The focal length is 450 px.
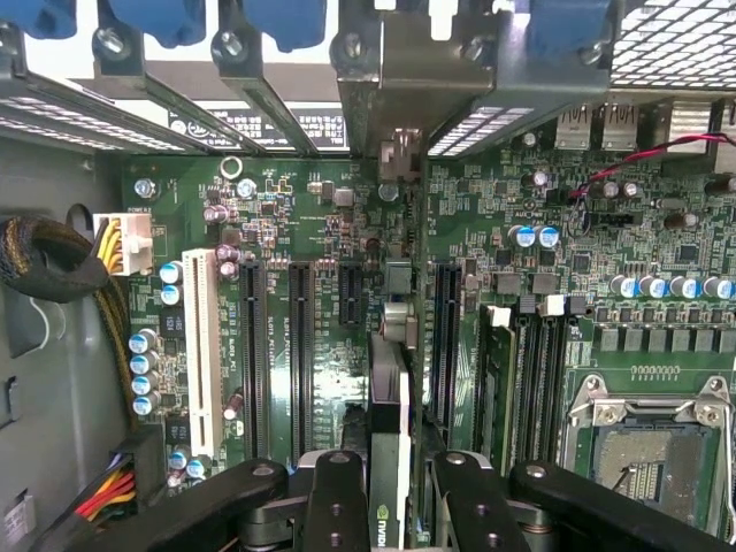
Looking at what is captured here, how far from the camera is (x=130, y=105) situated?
4.03 inches

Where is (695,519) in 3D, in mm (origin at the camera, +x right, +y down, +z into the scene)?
(153, 111, 209)

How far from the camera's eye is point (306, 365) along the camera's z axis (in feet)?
0.64

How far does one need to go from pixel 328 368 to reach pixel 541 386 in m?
0.09

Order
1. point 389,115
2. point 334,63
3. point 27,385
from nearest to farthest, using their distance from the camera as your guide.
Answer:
point 334,63, point 389,115, point 27,385

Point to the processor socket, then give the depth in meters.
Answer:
(644, 454), 0.204 meters

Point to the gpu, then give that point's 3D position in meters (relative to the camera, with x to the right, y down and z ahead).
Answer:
(389, 443), at (0.006, 0.045, 0.124)

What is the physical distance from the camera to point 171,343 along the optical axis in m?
0.19

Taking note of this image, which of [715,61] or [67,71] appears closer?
[67,71]

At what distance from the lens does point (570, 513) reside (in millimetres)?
89

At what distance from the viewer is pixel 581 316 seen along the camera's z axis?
7.64 inches

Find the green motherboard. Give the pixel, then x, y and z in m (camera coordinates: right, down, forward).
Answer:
(311,219), at (-0.023, -0.026, 0.189)

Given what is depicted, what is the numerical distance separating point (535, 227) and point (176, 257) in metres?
0.15

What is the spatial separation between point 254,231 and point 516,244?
4.33 inches

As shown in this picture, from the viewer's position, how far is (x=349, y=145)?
0.16m

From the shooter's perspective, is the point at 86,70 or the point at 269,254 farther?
the point at 269,254

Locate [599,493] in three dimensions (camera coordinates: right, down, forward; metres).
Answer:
(0.047, 0.043, 0.090)

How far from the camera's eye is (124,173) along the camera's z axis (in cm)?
18.4

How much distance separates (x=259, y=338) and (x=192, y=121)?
9.9cm

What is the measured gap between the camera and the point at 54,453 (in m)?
0.16
